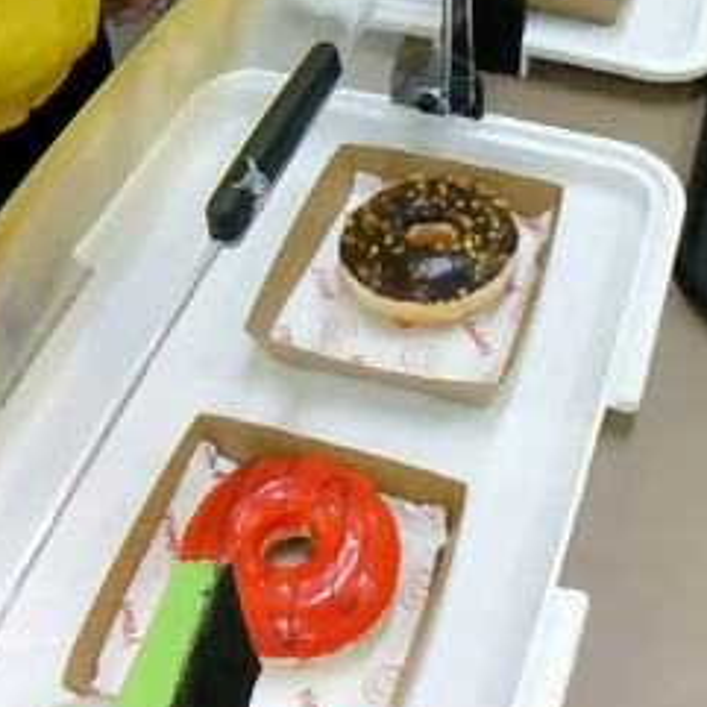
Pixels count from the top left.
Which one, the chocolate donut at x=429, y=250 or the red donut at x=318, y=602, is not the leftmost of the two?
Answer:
The chocolate donut.
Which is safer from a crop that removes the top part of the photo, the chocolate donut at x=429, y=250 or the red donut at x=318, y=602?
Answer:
The red donut.
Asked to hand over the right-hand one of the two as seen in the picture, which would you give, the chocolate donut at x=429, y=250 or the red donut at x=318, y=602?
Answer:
The chocolate donut.
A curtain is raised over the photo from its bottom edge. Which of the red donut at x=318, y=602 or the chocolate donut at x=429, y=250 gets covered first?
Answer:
The red donut.
